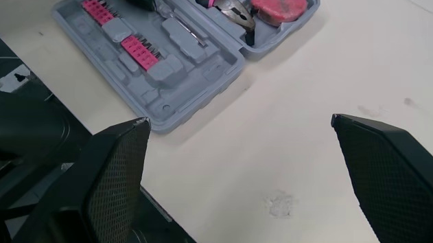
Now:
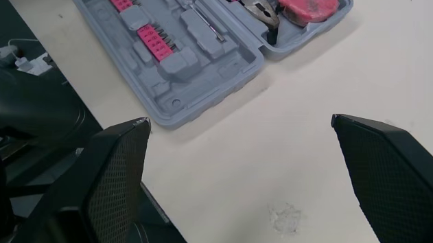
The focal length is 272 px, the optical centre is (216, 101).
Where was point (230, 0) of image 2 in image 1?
[207, 6]
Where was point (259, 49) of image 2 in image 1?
[239, 50]
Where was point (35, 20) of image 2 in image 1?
[14, 39]
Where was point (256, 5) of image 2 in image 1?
[232, 10]
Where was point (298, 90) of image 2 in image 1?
[279, 86]
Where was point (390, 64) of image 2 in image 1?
[357, 55]
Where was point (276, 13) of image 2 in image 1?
[252, 15]
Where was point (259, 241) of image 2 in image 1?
[257, 227]
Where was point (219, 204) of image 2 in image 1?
[217, 198]
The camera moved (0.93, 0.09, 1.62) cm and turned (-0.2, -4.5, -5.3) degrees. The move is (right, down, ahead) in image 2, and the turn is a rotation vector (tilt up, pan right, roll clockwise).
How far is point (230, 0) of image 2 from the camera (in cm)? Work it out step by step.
Match in image 1: (207, 6)
Lens distortion: small
Without the rotation = (207, 6) rotated by (0.2, 4.5, 5.3) degrees = (237, 5)
Parallax in x = 237 - 230 = 7 px, too small to triangulate
Depth ≈ 31.0 cm
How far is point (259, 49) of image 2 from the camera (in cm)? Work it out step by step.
Match in image 1: (239, 50)
Lens distortion: small
Without the rotation = (239, 50) rotated by (0.2, 4.5, 5.3) degrees = (265, 52)
Parallax in x = 265 - 259 = 6 px, too small to triangulate
Depth ≈ 28.5 cm
